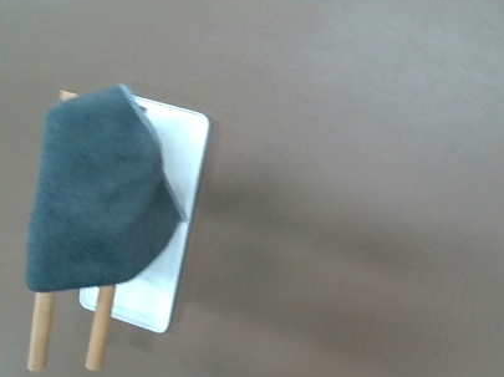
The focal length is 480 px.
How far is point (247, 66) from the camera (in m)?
0.453
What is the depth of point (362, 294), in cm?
47.9
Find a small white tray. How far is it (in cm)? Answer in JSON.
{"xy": [146, 297], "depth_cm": 52.0}
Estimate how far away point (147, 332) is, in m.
0.536
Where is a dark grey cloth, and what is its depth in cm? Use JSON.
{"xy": [103, 215], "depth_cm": 37.6}
